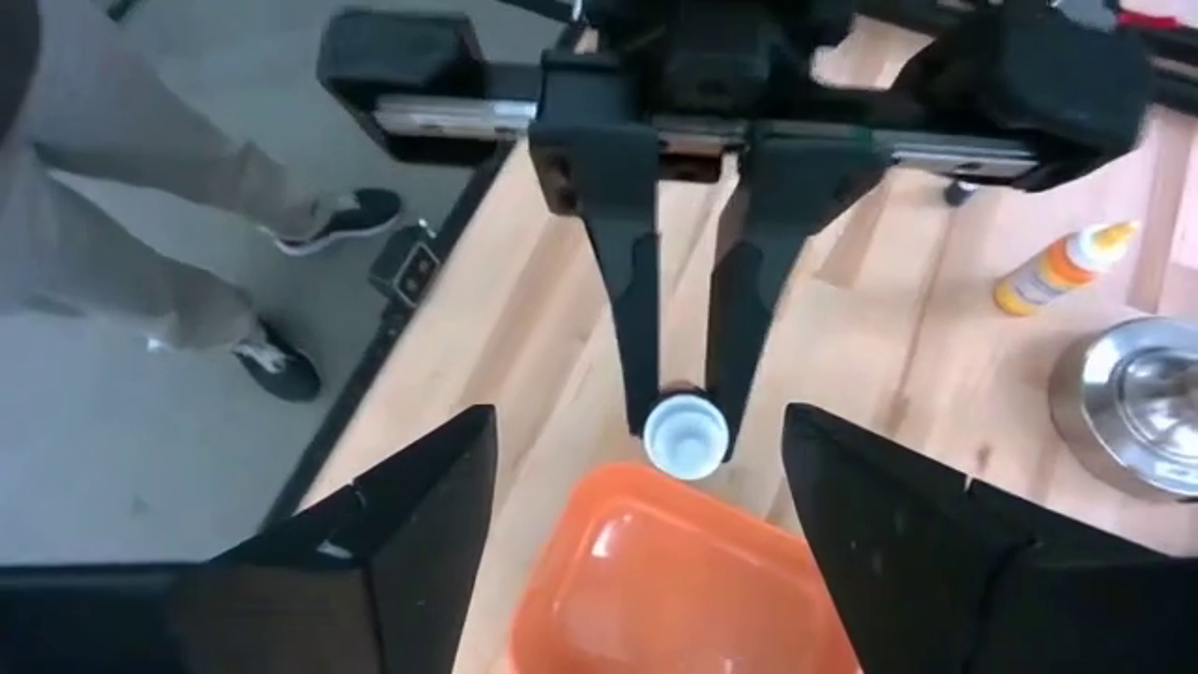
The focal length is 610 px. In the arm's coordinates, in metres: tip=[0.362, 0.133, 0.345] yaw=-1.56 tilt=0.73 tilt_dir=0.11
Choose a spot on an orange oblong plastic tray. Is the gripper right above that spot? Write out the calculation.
Orange oblong plastic tray: at (674, 571)
Where the gripper would land: (655, 463)
Gap right in the picture ≈ 0.013 m
Gap up in the picture ≈ -0.023 m
Picture right, in the arm's axes = (cos(yaw), sin(yaw)) = (cos(-1.56), sin(-1.56)) = (0.011, -1.000)
Picture up, in the arm's axes = (-sin(yaw), cos(yaw)) = (1.000, 0.011)
Move = gap right · picture right + gap up · picture up = 0.013 · (0.011, -1.000) + (-0.023) · (1.000, 0.011) = (-0.023, -0.013) m
Target = tip + move = (0.362, 0.133) + (-0.023, -0.013) = (0.339, 0.120) m
Length of the move = √((-0.023)² + (-0.013)²) = 0.026 m
Lined up (within 0.02 m)? 0.026 ≥ 0.02, so no
